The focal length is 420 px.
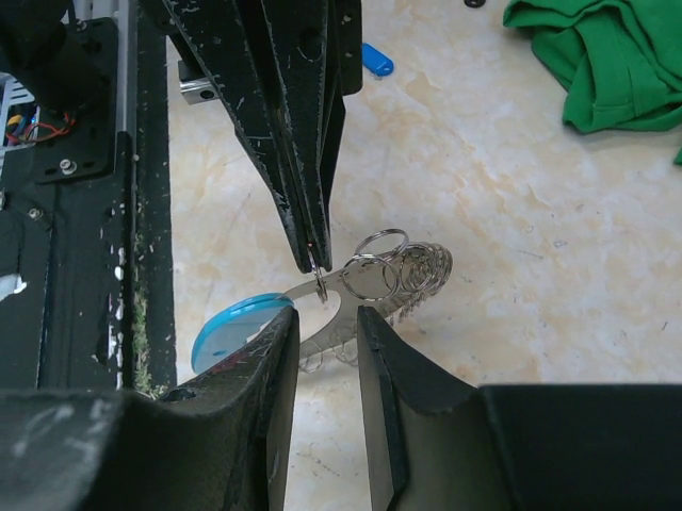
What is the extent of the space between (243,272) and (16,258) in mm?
195

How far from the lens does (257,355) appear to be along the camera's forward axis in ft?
0.317

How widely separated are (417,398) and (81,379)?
1.073ft

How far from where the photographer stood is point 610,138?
14.11 inches

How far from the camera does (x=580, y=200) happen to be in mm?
340

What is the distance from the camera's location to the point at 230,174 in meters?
0.373

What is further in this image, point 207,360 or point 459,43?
point 459,43

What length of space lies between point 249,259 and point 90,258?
5.41 inches

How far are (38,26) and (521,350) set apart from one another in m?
0.448

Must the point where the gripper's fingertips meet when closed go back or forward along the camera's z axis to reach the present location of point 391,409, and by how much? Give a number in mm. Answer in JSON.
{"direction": "back", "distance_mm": 80}

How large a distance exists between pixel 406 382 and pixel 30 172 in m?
0.435

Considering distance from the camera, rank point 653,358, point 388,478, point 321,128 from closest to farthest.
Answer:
point 388,478 → point 321,128 → point 653,358

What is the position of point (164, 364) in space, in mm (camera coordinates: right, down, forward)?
(-138, 83, 325)

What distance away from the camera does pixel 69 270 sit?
0.345 metres

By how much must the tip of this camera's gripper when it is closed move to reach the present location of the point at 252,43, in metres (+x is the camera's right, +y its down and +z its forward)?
(-0.023, -0.085, -0.025)

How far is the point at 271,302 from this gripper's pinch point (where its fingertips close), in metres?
0.032

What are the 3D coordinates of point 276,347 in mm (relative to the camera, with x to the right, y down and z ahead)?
(-16, 22, 103)

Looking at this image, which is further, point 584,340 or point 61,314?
point 61,314

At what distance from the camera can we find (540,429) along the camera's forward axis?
0.032m

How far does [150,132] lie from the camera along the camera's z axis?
0.410 m

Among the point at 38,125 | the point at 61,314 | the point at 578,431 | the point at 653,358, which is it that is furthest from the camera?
the point at 38,125

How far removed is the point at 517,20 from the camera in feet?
1.243

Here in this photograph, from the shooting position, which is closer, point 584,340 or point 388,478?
point 388,478

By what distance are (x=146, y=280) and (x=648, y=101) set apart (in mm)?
435

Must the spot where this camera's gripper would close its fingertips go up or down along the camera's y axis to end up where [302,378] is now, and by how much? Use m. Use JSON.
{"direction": "down", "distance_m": 0.067}

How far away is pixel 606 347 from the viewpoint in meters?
0.297

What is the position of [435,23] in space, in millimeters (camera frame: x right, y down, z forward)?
(96, -239, 420)
